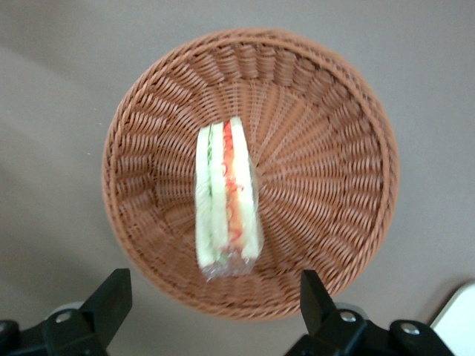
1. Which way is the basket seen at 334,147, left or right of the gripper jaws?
right
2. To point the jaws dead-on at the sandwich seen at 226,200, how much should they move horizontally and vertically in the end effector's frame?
right 0.3 centimeters, up 2.7 centimeters
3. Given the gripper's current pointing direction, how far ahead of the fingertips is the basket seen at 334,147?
16.3 centimeters
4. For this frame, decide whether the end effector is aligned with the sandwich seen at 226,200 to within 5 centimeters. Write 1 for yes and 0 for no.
1
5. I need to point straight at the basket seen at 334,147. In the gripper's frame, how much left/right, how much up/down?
right 11.7 centimeters, up 6.3 centimeters
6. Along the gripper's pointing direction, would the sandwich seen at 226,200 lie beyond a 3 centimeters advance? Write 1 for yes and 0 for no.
1
